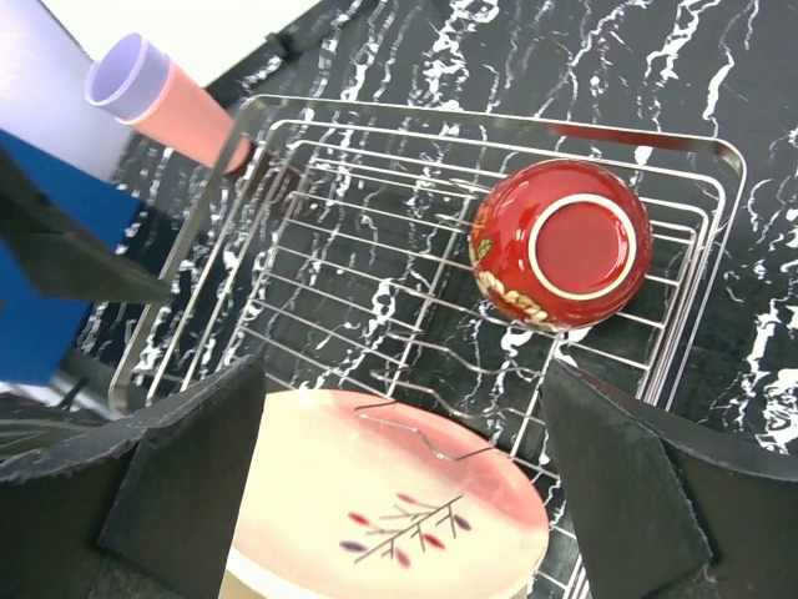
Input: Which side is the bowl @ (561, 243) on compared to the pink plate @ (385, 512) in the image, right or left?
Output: right
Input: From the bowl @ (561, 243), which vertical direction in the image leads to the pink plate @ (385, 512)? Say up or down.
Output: down
